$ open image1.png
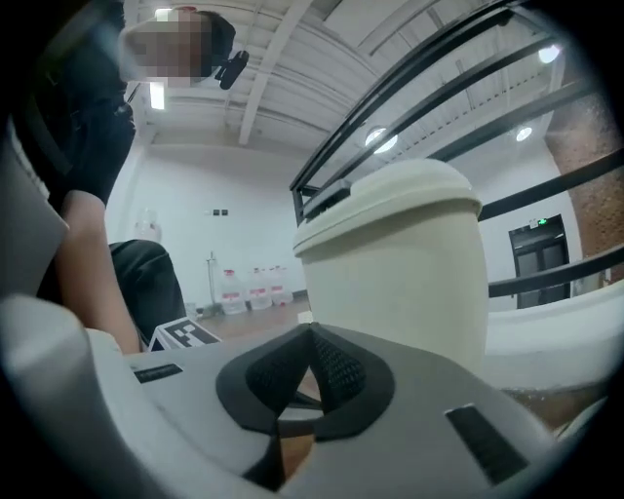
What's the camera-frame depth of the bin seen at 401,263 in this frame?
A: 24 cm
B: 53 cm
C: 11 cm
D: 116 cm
C

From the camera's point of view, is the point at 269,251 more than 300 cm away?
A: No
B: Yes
A

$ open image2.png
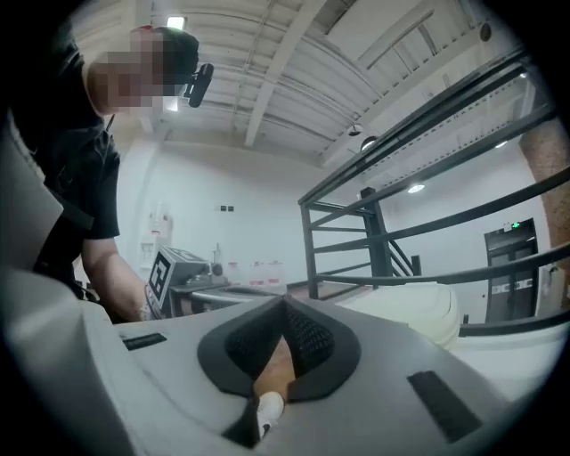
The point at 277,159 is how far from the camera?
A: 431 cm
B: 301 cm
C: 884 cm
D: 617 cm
B

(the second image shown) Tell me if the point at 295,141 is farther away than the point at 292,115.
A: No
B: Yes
B

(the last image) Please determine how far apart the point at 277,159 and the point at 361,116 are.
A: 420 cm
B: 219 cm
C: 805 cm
B

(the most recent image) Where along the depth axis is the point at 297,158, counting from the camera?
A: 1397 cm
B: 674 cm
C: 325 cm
C

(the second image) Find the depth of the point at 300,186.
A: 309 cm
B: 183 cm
A

